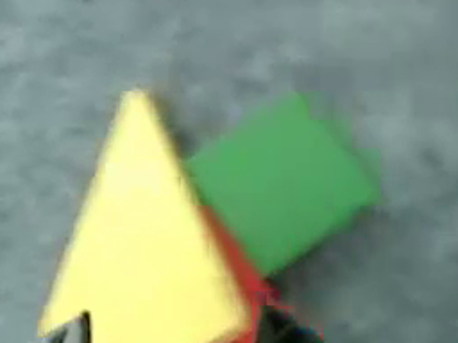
1. Using column numbers that increase to the right, is the column of the green square the bigger number compared with the yellow triangle?
yes
2. Suppose someone exchanges the positions of the yellow triangle and the green square; where would the yellow triangle sit relative to the green square in the photo, left or right?
right
3. Using screen coordinates where y increases downward, is the dy needed to move a cursor from the yellow triangle to the green square positive or negative?
negative
4. Counting pixel rows from the top of the image, which of the green square or the yellow triangle has the higher row index?
the yellow triangle
